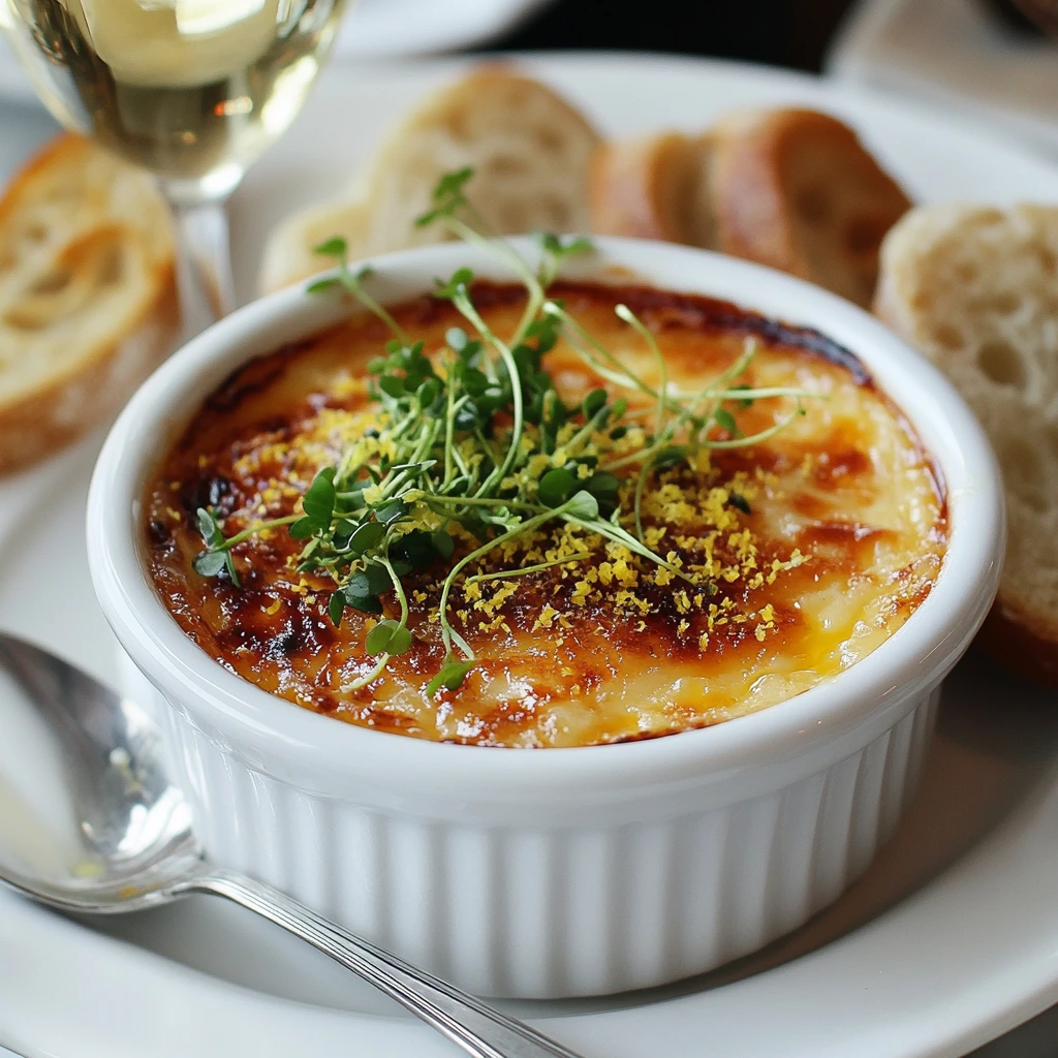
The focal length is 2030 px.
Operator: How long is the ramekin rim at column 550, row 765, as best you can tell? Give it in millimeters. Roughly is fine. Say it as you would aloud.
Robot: One hundred ten millimetres.
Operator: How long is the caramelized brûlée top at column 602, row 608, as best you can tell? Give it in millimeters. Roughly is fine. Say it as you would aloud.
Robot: One hundred one millimetres.
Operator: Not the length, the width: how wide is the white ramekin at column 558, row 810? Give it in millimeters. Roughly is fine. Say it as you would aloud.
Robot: Ninety-two millimetres.
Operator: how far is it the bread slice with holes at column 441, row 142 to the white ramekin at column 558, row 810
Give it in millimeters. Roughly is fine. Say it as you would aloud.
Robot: One hundred ninety millimetres.
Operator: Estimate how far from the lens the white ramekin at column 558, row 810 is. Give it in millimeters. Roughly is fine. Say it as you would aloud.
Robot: Two hundred twenty-nine millimetres.
